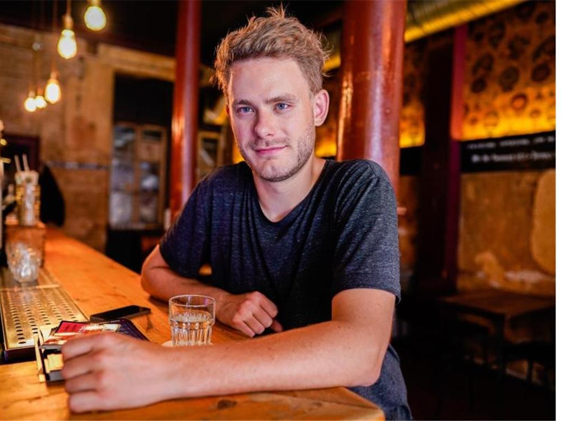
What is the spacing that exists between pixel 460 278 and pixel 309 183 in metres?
3.68

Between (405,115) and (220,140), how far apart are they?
4.07m

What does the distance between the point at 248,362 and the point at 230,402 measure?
74 millimetres

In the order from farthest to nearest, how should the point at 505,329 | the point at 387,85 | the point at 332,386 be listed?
the point at 505,329
the point at 387,85
the point at 332,386

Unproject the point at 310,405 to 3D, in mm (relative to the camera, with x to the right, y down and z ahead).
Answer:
(52, 335, 751)

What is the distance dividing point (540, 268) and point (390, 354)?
3173mm

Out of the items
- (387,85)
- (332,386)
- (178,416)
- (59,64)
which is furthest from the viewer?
(59,64)

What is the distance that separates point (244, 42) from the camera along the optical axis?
50.1 inches

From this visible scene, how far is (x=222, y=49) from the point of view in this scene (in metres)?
1.41

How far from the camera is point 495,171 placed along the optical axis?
4.19m

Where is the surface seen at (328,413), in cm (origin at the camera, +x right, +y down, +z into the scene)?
(8, 34, 73)

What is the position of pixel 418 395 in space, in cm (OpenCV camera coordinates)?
(107, 144, 341)

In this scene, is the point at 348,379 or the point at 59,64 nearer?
the point at 348,379

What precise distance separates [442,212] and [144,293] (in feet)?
11.8

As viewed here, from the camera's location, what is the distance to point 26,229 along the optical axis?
2.29m

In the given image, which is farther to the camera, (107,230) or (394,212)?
(107,230)

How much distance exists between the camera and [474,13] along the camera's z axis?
353 centimetres

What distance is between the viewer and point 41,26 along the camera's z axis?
6325 mm

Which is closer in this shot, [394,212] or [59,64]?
[394,212]

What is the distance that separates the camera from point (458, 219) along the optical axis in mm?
4523

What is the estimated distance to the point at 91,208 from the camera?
6.80 meters

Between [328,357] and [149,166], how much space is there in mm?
7344

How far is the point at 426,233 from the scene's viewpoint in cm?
464
